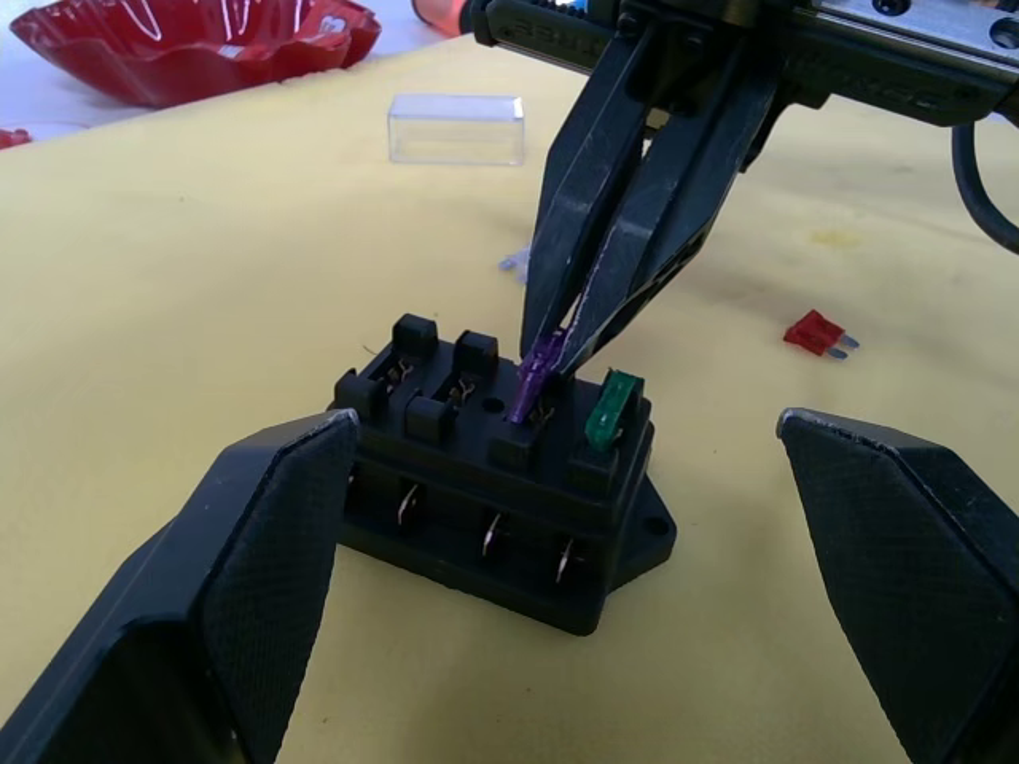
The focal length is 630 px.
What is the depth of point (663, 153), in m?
0.12
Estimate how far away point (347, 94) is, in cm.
39.5
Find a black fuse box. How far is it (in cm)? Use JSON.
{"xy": [532, 521], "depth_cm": 12.0}
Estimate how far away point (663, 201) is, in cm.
11.5
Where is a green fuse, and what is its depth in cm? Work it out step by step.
Location: (602, 422)
Edge pixels: (593, 447), (625, 373)
Apparent size = √((625 - 593)² + (447 - 373)²) = 81 px
Actual size ≈ 1.6 cm
Depth = focal length · actual size / apparent size = 630 · 1.6 / 81 = 12.4 cm
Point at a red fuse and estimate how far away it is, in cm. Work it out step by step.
Location: (812, 333)
Edge pixels: (794, 323), (849, 348)
Apparent size = √((849 - 794)² + (348 - 323)²) = 60 px
Actual size ≈ 2.0 cm
Depth = focal length · actual size / apparent size = 630 · 2.0 / 60 = 21.0 cm
